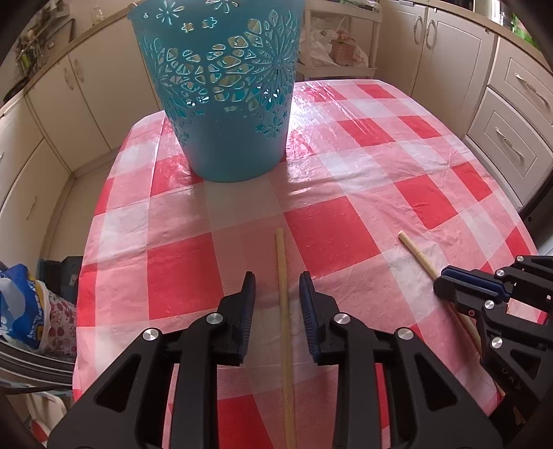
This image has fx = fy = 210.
Q1. Measure the straight-line distance from the blue basket near (221, 100) to the spot at pixel (137, 127). Report lengths in centimeters.
A1. 24.4

Q2. what's the real distance the spot at pixel (282, 175) to the spot at pixel (188, 268)
Report lengths in centimeters.
A2. 10.8

Q3. Guess how far the blue basket near (221, 100) is from the lens. Report lengths in centimeters.
A3. 11.1

